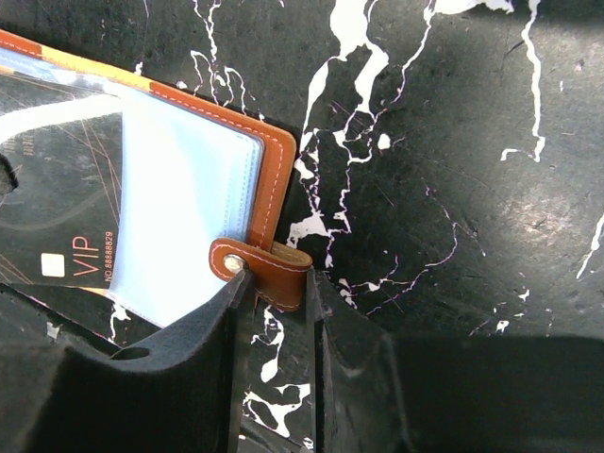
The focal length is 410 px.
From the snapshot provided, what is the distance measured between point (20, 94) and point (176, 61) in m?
0.064

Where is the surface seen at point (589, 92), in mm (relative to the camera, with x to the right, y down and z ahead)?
(74, -35, 106)

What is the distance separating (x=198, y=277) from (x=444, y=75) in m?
0.113

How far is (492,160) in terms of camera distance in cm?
11.9

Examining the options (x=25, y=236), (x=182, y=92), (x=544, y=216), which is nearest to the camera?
(x=544, y=216)

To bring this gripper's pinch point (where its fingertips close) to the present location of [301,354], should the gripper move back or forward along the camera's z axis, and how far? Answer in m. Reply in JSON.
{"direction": "forward", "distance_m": 0.021}

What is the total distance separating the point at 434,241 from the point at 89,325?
0.177 meters

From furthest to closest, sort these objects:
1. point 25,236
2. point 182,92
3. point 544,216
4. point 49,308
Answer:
point 49,308, point 25,236, point 182,92, point 544,216

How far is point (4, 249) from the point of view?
0.174 metres

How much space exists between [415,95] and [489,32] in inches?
0.94

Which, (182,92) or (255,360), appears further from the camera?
(255,360)

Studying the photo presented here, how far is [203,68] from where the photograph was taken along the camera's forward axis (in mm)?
137

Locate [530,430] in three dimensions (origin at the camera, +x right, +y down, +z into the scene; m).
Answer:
(0.017, 0.015, 0.029)

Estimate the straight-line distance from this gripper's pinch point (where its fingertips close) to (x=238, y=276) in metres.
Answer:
0.019

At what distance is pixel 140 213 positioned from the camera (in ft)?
0.525

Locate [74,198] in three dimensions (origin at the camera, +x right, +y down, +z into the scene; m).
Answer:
(-0.092, -0.011, 0.163)

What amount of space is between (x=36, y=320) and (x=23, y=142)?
11.9 centimetres

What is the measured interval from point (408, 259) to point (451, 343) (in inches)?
4.24

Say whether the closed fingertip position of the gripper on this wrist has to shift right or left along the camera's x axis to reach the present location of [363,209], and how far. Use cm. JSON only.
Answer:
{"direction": "right", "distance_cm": 2.9}

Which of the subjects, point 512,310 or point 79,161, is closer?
point 512,310

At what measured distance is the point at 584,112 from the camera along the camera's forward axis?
108 millimetres

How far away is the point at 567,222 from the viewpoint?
0.119 meters

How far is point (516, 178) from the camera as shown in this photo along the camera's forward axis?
0.390ft

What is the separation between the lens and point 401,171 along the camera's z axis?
129 millimetres

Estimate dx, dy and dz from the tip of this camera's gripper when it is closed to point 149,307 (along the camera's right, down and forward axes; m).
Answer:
(-0.059, 0.017, 0.031)

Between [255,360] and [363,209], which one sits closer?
[363,209]

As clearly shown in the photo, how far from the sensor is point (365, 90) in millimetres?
123
